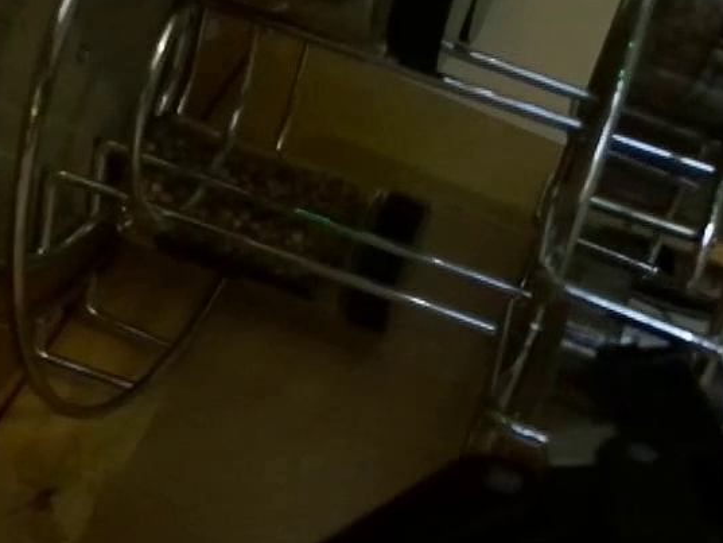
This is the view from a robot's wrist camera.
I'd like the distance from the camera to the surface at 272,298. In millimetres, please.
364
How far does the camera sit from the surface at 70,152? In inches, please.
11.0
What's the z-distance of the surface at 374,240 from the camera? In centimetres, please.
29.4
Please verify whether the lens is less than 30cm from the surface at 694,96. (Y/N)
Y.
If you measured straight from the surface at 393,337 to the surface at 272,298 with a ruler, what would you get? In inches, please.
1.8
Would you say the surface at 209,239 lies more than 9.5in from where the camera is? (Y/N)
Y.
